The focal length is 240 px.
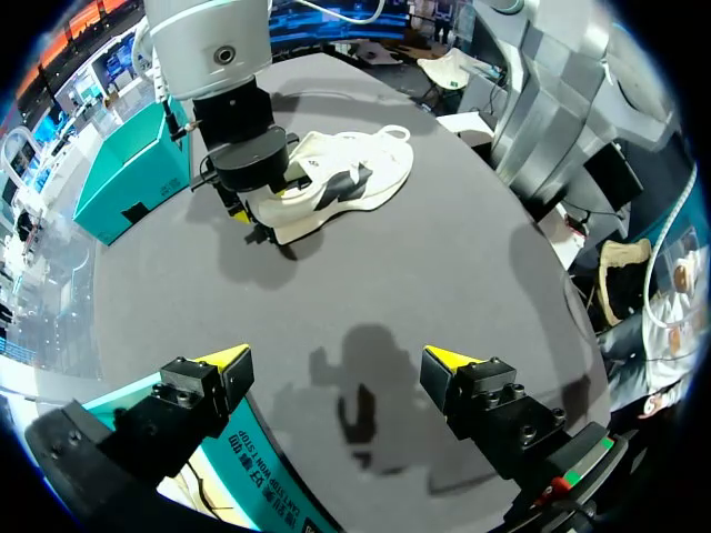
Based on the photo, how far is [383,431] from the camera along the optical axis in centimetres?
25.2

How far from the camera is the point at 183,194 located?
1.318 feet

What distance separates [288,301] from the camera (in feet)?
1.052

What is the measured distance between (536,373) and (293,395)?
0.387m

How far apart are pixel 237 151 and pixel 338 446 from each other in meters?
0.356

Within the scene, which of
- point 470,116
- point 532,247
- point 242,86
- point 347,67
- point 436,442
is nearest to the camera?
point 242,86

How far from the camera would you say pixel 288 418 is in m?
0.258

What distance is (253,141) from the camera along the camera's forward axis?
0.172 m

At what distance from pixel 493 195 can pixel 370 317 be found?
1.146 ft

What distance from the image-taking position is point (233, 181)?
0.170m

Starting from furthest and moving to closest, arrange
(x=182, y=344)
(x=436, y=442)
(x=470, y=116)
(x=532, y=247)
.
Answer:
(x=470, y=116), (x=532, y=247), (x=182, y=344), (x=436, y=442)

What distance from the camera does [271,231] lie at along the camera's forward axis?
0.335m

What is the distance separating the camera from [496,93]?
757mm

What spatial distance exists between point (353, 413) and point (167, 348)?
31.2 cm

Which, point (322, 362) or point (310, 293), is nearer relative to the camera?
point (322, 362)

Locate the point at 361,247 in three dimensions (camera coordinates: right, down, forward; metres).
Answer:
(0.021, -0.027, 0.352)

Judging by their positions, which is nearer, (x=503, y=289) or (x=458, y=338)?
(x=458, y=338)

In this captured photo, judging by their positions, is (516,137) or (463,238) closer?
(463,238)

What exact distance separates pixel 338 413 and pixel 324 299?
15.9 centimetres

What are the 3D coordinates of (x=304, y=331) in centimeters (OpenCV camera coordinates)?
(-5.8, 9.0, 30.5)

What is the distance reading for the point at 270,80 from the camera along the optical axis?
0.603m

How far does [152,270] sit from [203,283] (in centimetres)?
14.3

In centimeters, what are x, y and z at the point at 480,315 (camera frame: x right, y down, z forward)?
(20.0, 7.7, 30.9)
